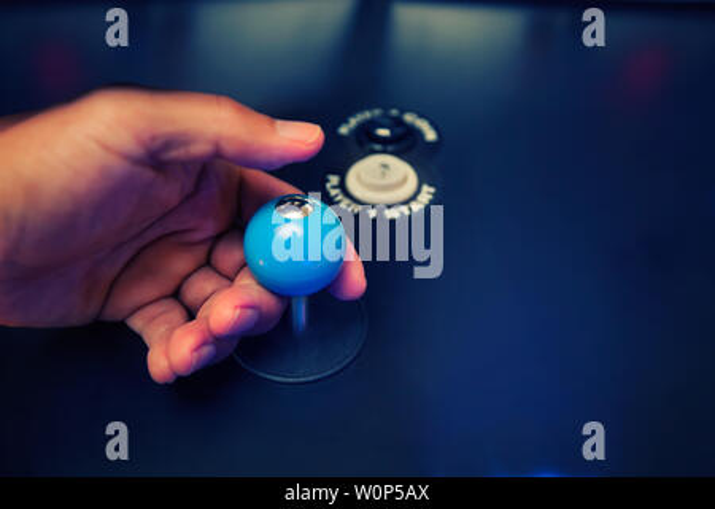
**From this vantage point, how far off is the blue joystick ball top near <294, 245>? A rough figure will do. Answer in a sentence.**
The camera is separated from the blue joystick ball top near <294, 245> by 34 centimetres.

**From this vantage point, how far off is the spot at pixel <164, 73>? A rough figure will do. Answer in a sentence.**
The camera is separated from the spot at pixel <164, 73> by 48 centimetres.

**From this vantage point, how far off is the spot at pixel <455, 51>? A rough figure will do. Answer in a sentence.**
The camera is separated from the spot at pixel <455, 51> by 50 centimetres.

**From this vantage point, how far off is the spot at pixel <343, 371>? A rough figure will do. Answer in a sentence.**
The camera is separated from the spot at pixel <343, 371> by 37 centimetres.

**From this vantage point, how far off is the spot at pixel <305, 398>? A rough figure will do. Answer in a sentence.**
The camera is separated from the spot at pixel <305, 398> by 36 centimetres.

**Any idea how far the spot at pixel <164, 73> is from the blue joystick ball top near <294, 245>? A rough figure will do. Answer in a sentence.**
Measured in 3D, the distance from the spot at pixel <164, 73> to the blue joystick ball top near <294, 245> is 18 centimetres.

